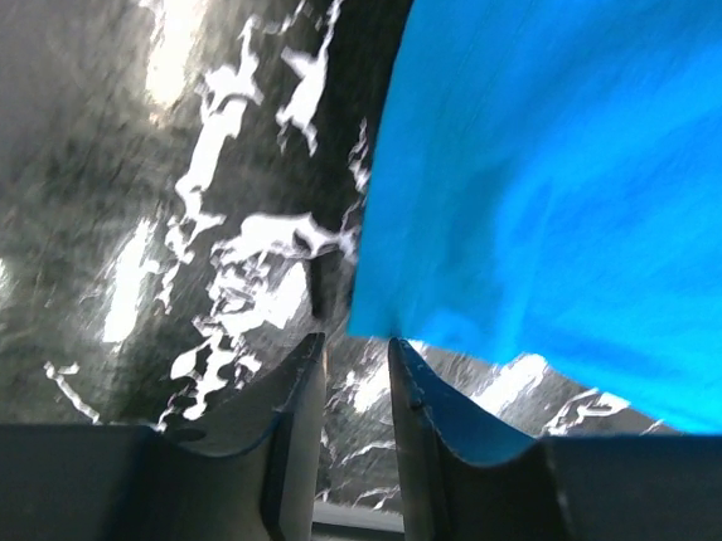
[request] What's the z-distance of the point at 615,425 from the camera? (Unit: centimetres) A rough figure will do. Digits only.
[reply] 20
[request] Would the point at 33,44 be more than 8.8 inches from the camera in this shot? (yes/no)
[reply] no
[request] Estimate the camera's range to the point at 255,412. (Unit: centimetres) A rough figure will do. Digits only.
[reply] 9
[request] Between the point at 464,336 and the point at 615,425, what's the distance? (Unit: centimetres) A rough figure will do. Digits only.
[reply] 11
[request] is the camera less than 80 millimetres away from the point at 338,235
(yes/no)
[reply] no
